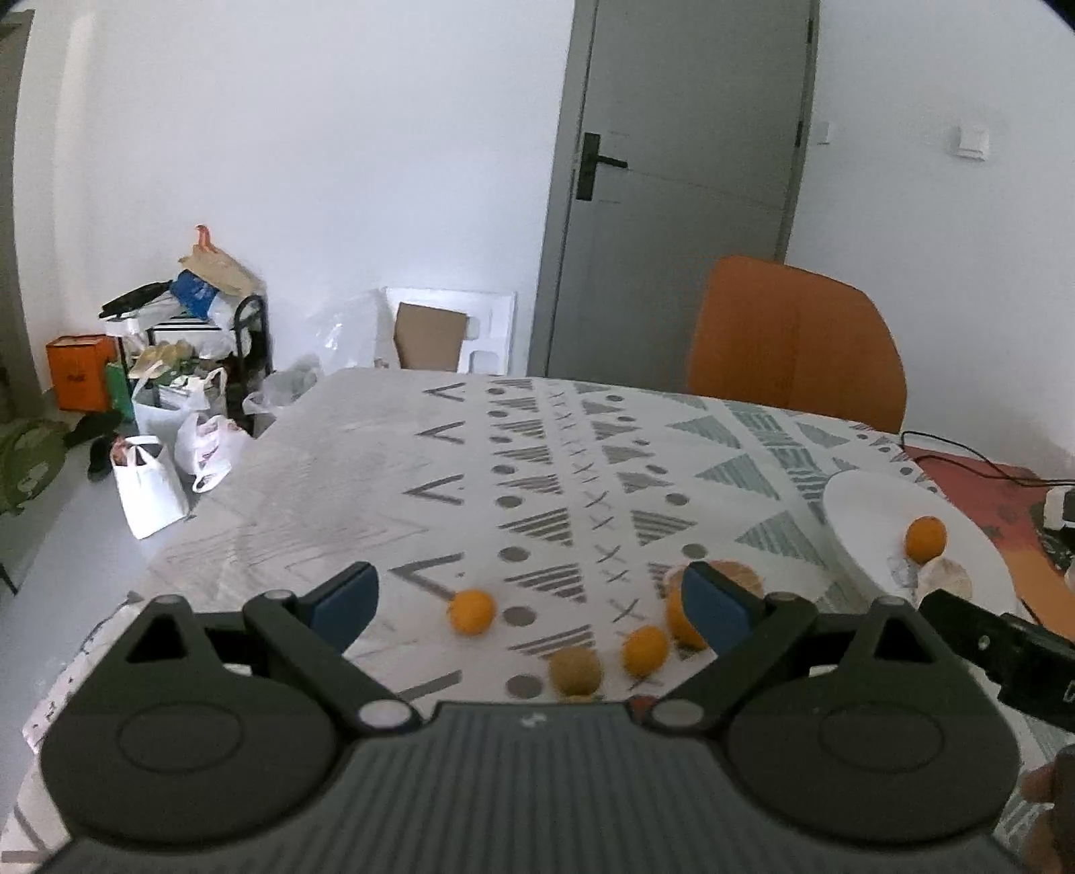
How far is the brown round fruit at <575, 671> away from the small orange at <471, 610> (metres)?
roughly 0.063 metres
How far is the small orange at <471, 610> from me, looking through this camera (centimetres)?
roughly 25.1 centimetres
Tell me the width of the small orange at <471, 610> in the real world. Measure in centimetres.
roughly 2.6 centimetres
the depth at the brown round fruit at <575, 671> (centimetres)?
roughly 22.3 centimetres
